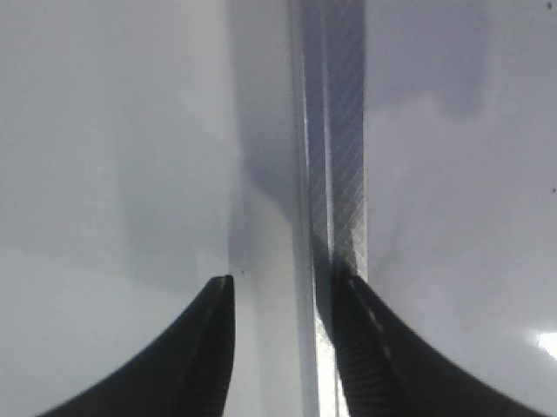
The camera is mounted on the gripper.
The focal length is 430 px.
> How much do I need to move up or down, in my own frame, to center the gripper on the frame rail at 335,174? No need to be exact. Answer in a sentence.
In the gripper's frame, the frame rail at 335,174 sits relative to its pointing line, up or down, at 0.04 meters up.
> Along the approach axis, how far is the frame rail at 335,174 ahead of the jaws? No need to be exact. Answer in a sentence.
The forward distance from the fingertips along the approach axis to the frame rail at 335,174 is 0.01 meters.
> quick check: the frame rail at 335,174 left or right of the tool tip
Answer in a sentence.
Relative to the gripper, the frame rail at 335,174 is on the right.
